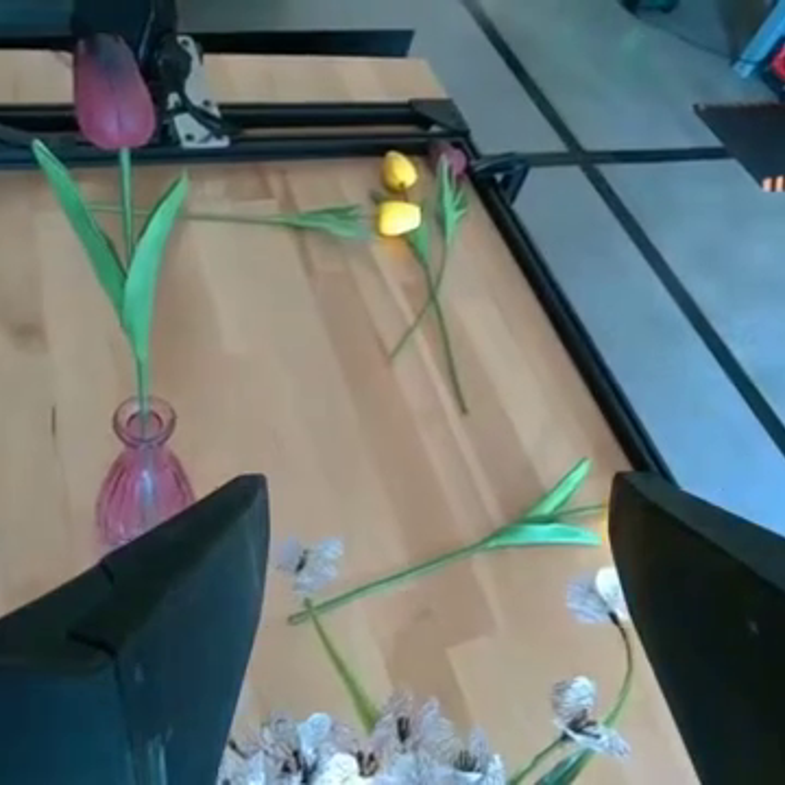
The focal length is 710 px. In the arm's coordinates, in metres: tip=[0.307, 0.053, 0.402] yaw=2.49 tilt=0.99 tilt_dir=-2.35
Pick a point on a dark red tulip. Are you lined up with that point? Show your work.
Dark red tulip: at (114, 97)
Where the gripper would land, going straight down: below the picture
Error right in the picture: about -0.108 m
Error up in the picture: about 0.231 m
Picture right, in the arm's axes = (cos(yaw), sin(yaw)) = (cos(2.49), sin(2.49)) = (-0.795, 0.606)
Picture up, in the arm's axes = (-sin(yaw), cos(yaw)) = (-0.606, -0.795)
Move = error right * picture right + error up * picture up = -0.108 * (-0.795, 0.606) + 0.231 * (-0.606, -0.795) = (-0.054, -0.249) m
Target = tip + move = (0.307, 0.053) + (-0.054, -0.249) = (0.253, -0.196) m
Length of the move = sqrt((-0.054)^2 + (-0.249)^2) = 0.255 m
Lined up (within 0.02 m)? 0.255 >= 0.02, so no
